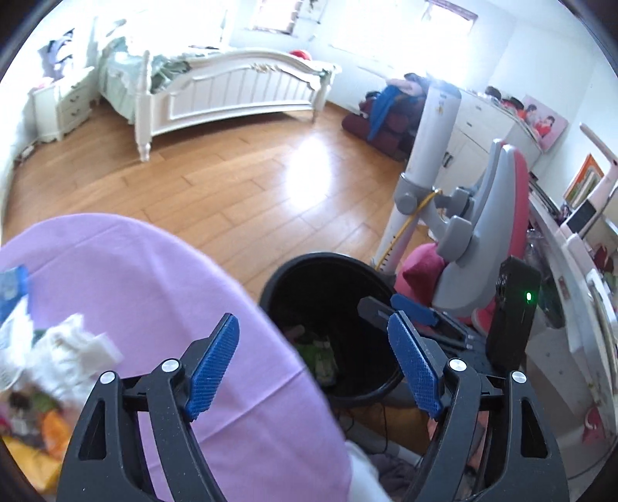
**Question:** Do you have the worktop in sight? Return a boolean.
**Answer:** true

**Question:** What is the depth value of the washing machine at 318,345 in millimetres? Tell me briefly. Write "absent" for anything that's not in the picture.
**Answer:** absent

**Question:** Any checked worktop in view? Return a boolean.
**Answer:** false

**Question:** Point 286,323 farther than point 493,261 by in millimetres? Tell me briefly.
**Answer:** Compared with point 493,261, point 286,323 is farther from the lens by 263 mm.

